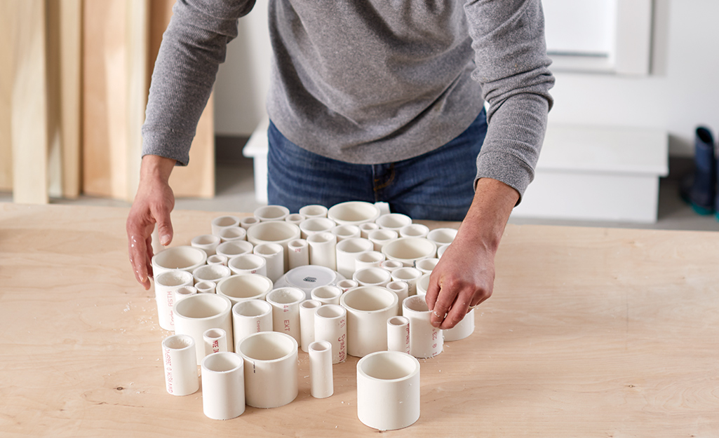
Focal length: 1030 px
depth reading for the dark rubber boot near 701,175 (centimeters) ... 337
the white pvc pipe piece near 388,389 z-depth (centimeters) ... 138
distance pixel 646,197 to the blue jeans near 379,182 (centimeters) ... 162
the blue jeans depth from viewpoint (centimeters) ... 191
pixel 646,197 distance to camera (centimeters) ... 328
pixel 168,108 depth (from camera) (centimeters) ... 177
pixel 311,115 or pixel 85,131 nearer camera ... pixel 311,115
